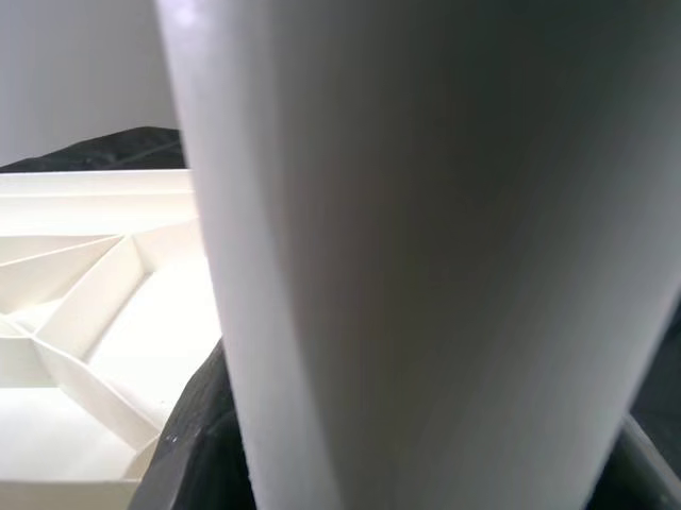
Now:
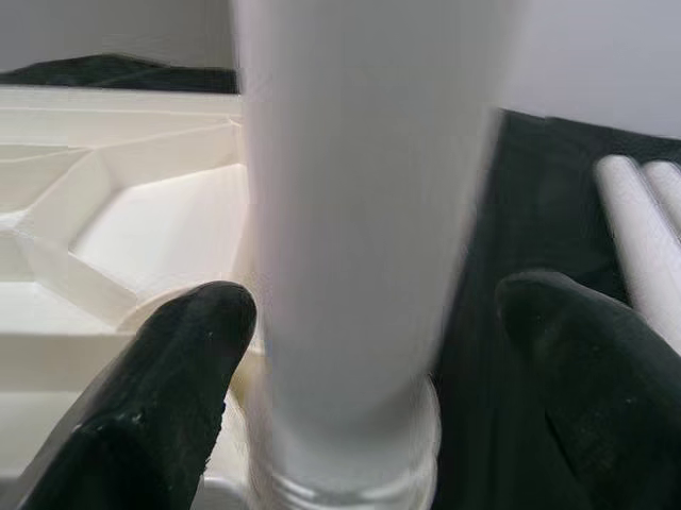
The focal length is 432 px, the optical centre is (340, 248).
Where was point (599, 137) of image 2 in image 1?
hidden
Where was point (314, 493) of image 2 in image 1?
out of view
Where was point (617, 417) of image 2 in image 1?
out of view
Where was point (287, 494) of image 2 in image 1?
out of view
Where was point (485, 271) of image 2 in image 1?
hidden
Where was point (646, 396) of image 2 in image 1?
on the gripper
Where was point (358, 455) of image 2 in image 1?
out of view
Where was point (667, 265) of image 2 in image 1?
out of view
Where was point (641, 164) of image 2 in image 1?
out of view
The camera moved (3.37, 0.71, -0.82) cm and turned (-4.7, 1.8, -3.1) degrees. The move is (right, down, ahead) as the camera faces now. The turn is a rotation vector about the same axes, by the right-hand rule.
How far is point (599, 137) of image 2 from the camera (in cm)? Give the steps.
Match in image 1: hidden, so can't triangulate
Depth ~ 37.4 cm
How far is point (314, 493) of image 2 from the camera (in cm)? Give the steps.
Match in image 1: out of view, so can't triangulate
Depth ~ 8.6 cm
